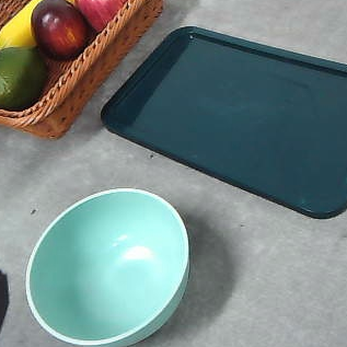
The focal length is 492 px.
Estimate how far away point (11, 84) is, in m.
0.499
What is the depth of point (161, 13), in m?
0.607
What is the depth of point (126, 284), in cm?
39.1
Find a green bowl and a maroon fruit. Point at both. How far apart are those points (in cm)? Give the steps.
Green bowl: at (109, 267), depth ~ 40.1 cm
Maroon fruit: at (60, 26), depth ~ 53.8 cm
Offset in the image plane ~ 24.6 cm
Depth offset = 53.8 - 40.1 = 13.7 cm
Total distance = sqrt(offset in the image plane**2 + depth offset**2) = sqrt(24.6**2 + 13.7**2) = 28.2 cm
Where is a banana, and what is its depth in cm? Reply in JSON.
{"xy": [18, 31], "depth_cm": 56.7}
